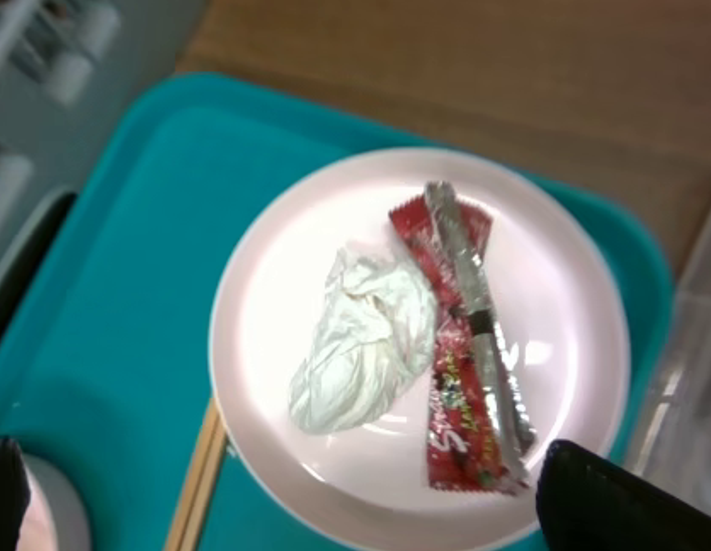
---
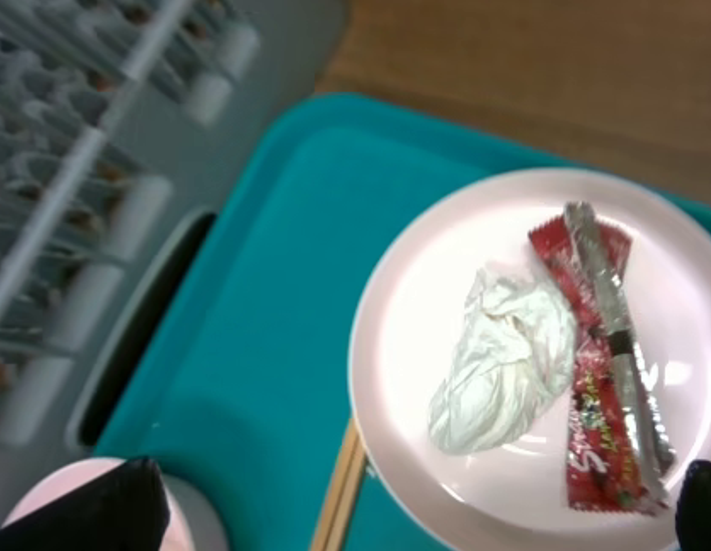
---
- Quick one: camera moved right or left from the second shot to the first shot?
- right
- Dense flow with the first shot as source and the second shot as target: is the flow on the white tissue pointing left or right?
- right
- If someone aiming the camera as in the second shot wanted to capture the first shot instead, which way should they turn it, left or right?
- right
